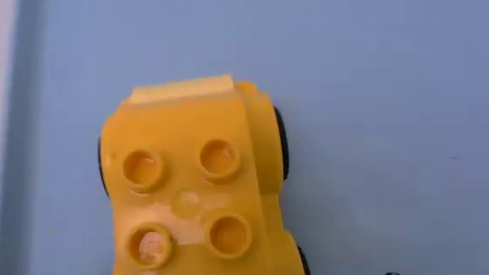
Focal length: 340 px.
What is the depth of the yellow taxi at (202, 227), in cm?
8.3
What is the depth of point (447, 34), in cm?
14.5
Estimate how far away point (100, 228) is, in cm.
13.4
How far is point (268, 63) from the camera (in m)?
0.147
